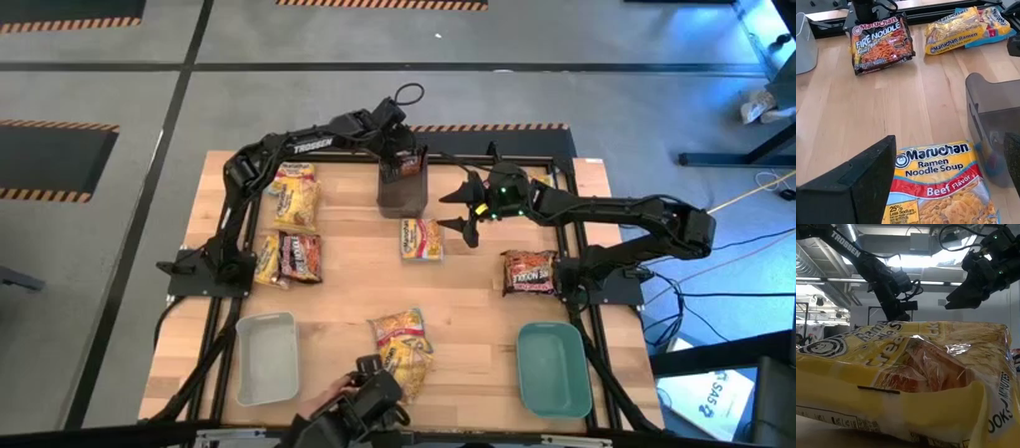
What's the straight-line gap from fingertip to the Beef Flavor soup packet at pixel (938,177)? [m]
Measured from the fingertips, the Beef Flavor soup packet at pixel (938,177) is 0.137 m away.
